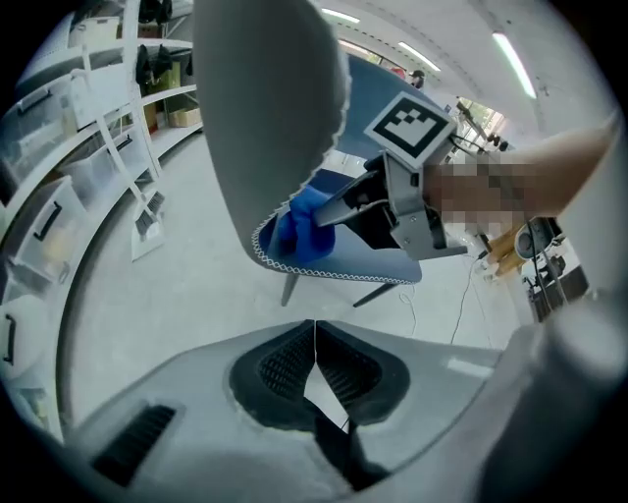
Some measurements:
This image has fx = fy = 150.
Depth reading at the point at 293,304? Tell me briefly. That's 60.6cm.
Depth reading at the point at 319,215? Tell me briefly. That's 19.7cm.
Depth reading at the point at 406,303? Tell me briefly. That's 73.6cm.
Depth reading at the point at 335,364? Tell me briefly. That's 8.2cm.
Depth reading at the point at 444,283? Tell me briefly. That's 90.0cm.
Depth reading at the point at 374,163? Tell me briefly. That's 13.0cm.
